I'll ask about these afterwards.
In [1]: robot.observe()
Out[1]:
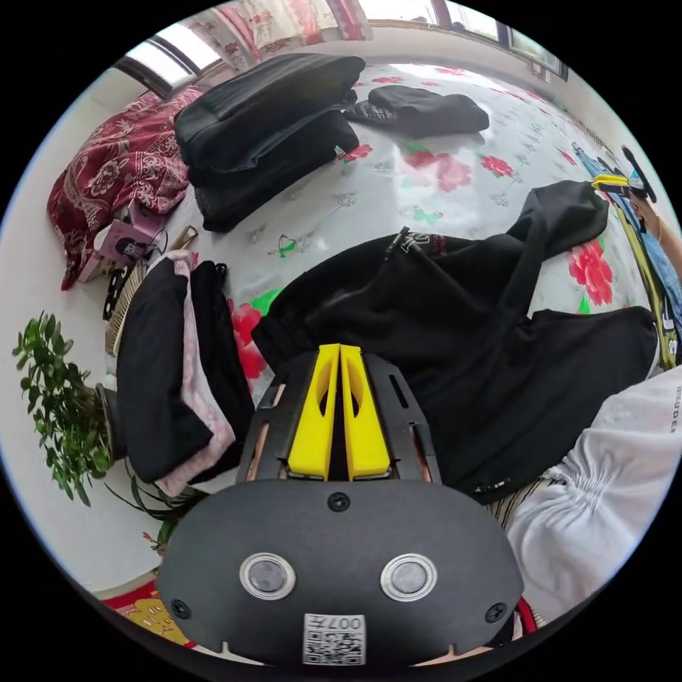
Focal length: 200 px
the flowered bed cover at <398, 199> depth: 265 millimetres.
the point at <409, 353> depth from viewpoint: 226 millimetres.
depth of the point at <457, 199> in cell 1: 242 millimetres.
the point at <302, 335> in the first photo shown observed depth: 255 millimetres.
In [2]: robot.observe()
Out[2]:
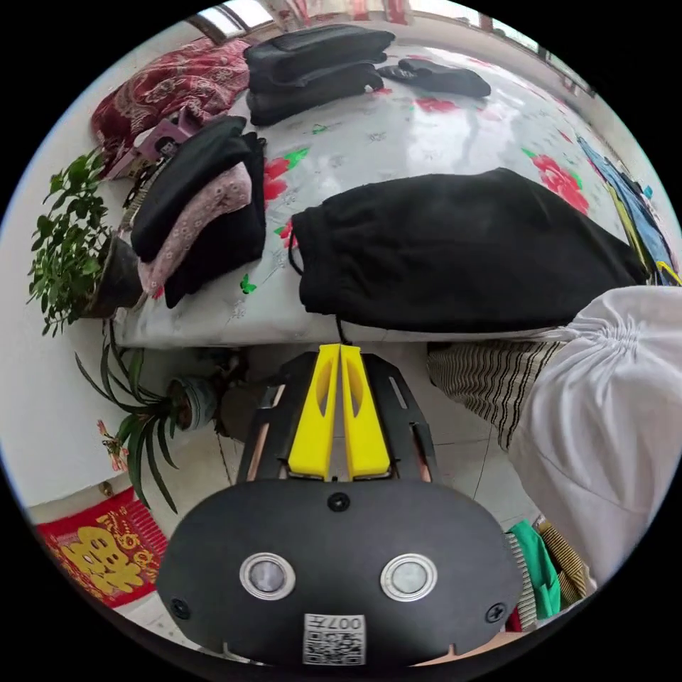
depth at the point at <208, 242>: 234 millimetres.
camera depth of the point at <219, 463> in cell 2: 1242 millimetres.
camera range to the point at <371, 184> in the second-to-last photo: 279 millimetres.
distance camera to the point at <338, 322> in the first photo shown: 243 millimetres.
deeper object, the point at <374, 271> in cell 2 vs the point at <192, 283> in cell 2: The point at <192, 283> in cell 2.
